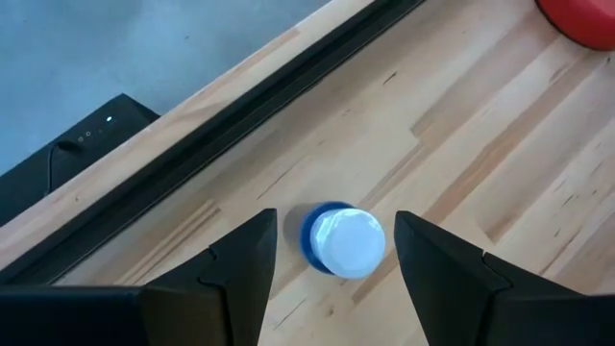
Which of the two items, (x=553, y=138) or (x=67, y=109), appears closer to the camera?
(x=553, y=138)

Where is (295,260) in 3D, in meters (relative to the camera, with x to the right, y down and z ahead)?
(-0.010, 0.058, 0.213)

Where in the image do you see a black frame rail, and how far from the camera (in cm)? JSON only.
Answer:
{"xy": [240, 125], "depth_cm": 20.4}

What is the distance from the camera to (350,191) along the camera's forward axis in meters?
0.225

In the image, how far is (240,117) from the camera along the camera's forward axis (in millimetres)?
202

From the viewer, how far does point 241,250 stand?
0.074 meters

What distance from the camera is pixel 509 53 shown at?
0.872 feet

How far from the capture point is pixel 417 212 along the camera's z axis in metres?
0.234

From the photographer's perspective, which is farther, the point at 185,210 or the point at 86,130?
the point at 86,130

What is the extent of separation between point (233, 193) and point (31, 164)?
469 millimetres

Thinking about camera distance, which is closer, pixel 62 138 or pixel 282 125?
pixel 282 125

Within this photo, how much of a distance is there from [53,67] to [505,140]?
1.252 metres

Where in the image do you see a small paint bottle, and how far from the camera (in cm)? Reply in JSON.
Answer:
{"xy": [347, 243], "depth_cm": 11.9}

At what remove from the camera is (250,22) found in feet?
3.647

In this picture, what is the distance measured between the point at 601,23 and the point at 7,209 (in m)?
0.746

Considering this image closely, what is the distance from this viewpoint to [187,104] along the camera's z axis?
0.210m

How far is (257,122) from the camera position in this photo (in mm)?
209

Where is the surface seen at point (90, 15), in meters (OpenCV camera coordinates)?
(-0.722, -0.527, 1.014)

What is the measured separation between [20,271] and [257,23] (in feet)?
3.680
